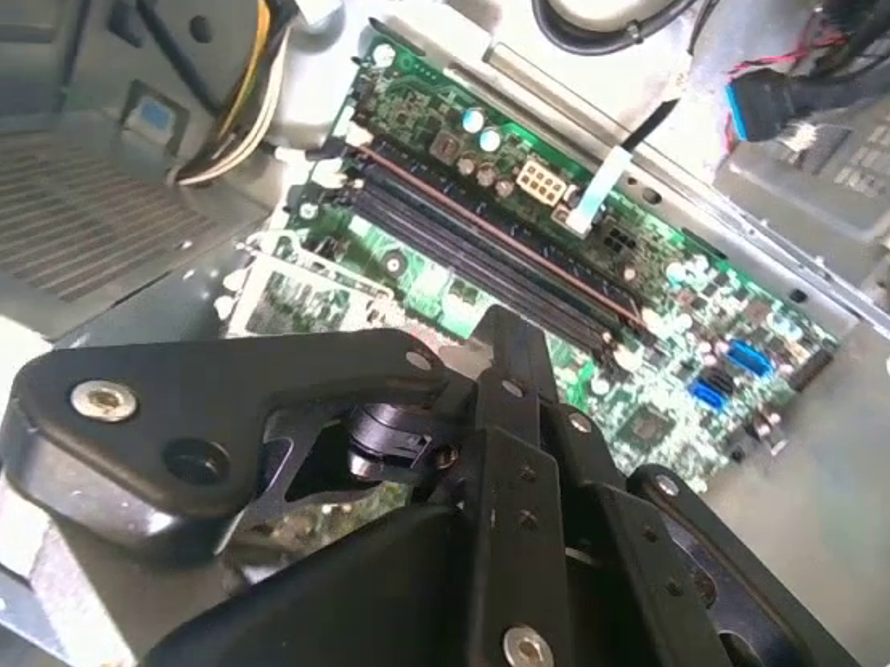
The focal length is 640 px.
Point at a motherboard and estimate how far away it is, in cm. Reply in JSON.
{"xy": [432, 208], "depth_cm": 26.9}
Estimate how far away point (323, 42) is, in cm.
26.0
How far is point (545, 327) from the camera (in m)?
0.281
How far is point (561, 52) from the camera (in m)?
0.260
